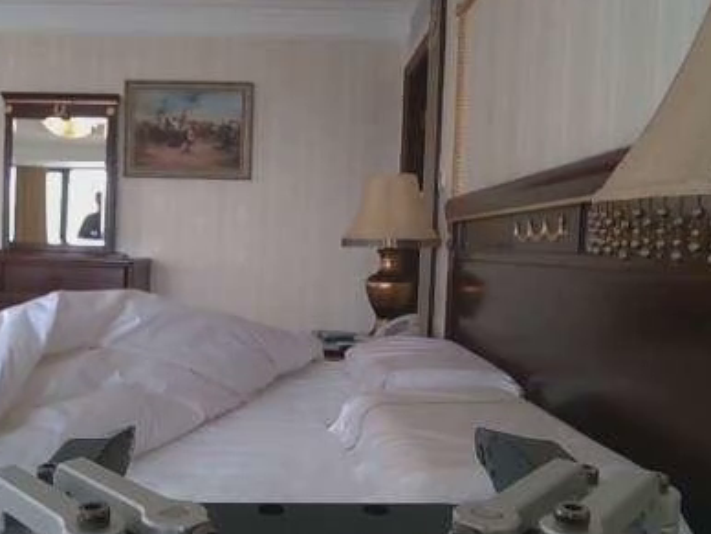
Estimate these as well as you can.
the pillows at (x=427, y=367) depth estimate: 77 in
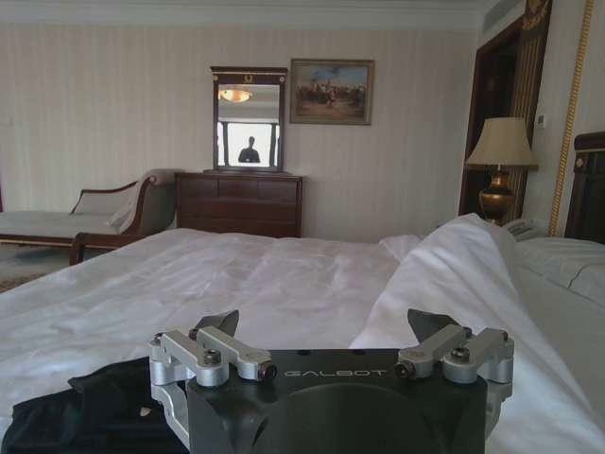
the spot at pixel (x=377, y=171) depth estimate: 146 in
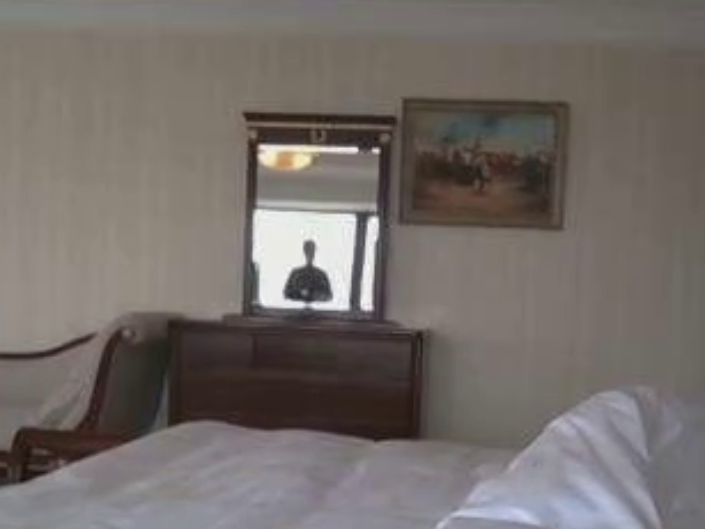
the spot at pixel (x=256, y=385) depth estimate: 160 in
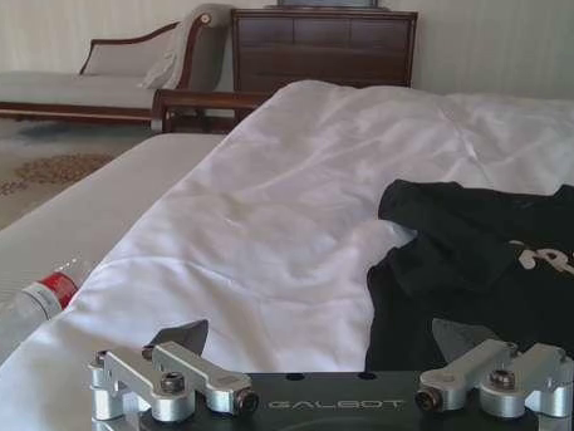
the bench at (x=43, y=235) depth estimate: 39 in
